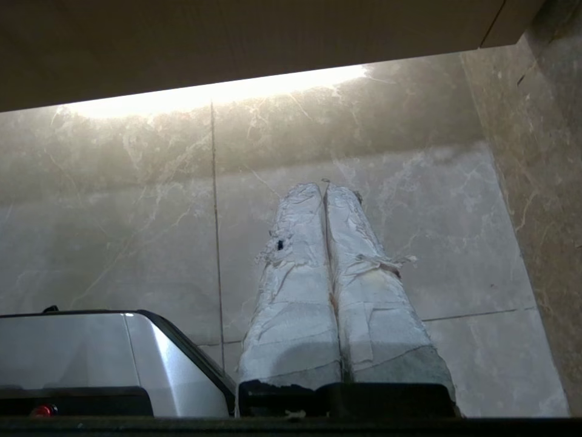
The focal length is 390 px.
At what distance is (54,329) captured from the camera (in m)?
0.482

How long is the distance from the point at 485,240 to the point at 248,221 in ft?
1.491

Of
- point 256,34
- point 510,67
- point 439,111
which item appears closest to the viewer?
point 256,34

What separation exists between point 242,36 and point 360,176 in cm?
36.6

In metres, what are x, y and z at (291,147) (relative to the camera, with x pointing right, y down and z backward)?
(0.001, -0.149, -0.821)

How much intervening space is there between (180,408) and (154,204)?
45.1 cm

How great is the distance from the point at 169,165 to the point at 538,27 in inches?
27.52

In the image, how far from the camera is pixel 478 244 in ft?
2.405

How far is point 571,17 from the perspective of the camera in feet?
1.704

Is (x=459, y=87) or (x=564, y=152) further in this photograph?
(x=459, y=87)

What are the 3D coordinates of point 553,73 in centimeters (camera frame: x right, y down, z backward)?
(38.4, -21.2, -56.8)

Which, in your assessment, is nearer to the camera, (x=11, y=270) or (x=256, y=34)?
(x=256, y=34)

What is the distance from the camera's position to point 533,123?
0.635 metres

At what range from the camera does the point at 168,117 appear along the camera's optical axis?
86.5 cm

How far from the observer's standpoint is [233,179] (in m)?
0.805

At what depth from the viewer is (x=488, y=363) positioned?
66.7 centimetres

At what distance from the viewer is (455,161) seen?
0.791 m

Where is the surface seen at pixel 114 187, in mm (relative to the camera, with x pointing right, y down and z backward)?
(-373, -65, -818)

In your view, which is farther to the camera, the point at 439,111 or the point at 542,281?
the point at 439,111

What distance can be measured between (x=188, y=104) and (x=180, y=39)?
1.141 feet

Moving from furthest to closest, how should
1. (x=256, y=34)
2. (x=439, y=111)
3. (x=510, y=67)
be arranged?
(x=439, y=111), (x=510, y=67), (x=256, y=34)

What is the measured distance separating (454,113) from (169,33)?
0.595 m

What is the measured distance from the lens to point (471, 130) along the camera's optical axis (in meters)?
0.810
